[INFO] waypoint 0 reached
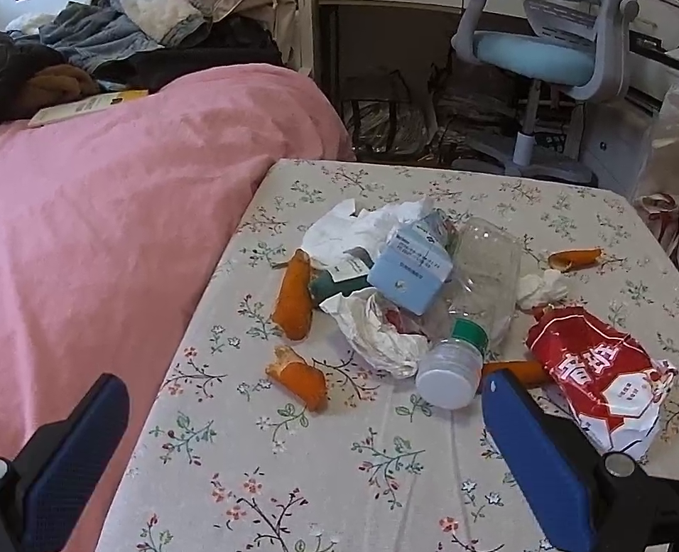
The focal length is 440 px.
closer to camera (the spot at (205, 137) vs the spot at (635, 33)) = spot at (205, 137)
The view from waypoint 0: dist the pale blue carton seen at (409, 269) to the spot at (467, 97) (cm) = 143
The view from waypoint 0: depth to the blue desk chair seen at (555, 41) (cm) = 77
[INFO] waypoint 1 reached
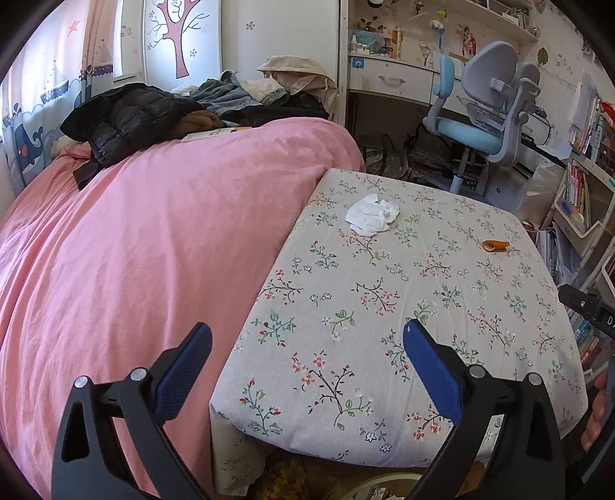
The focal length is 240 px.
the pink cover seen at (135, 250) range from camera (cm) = 23
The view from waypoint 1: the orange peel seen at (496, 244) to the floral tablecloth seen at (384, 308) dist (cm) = 27
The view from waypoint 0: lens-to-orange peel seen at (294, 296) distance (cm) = 34
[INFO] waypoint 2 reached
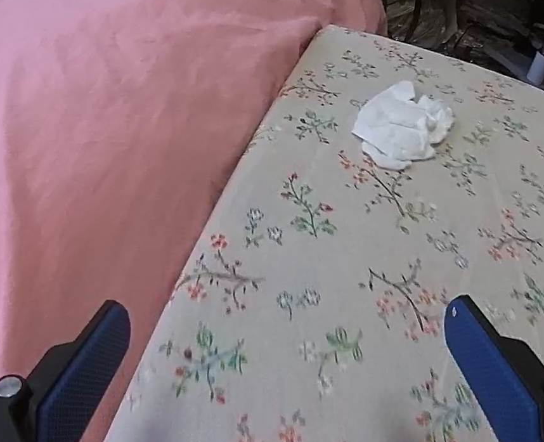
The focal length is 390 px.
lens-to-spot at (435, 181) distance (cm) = 28
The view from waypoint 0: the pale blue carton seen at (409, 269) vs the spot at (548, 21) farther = spot at (548, 21)
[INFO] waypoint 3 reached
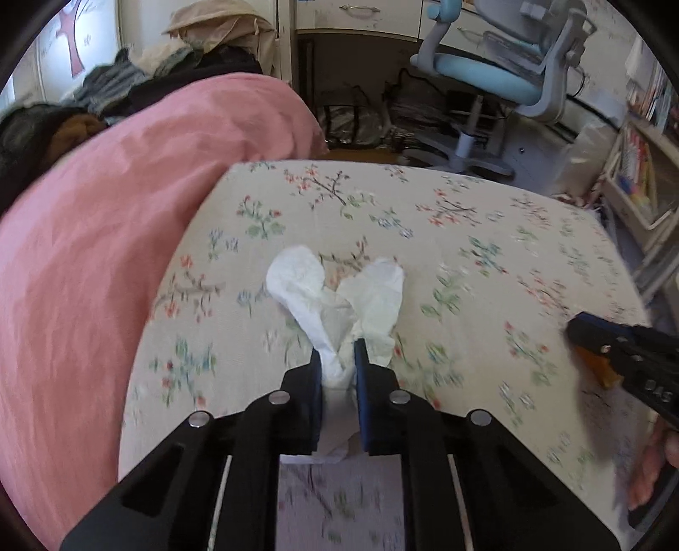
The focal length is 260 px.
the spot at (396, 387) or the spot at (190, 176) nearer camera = spot at (396, 387)
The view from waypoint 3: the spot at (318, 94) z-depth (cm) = 114
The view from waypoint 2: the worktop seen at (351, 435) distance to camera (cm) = 17
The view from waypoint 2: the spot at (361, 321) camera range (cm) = 21
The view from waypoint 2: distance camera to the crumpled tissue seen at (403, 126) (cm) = 30
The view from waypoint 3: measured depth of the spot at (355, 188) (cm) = 22
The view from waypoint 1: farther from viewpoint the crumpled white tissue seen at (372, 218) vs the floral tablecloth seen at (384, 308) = crumpled white tissue
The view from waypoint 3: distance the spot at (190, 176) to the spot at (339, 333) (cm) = 21
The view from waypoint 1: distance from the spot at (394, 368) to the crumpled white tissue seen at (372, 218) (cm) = 23
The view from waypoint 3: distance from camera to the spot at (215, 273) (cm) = 17
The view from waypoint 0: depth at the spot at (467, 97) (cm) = 148
